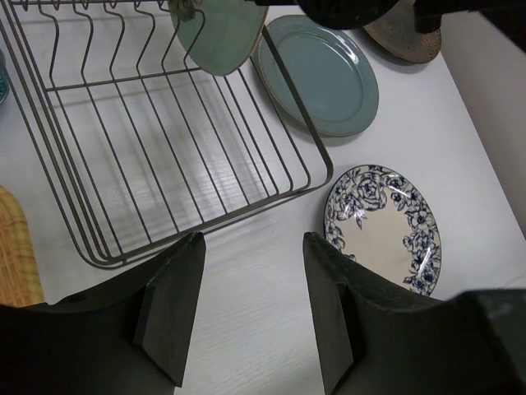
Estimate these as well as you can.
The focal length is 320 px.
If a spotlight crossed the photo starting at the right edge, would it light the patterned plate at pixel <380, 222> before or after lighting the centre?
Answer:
before
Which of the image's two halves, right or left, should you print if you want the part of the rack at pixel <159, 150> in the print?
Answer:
left
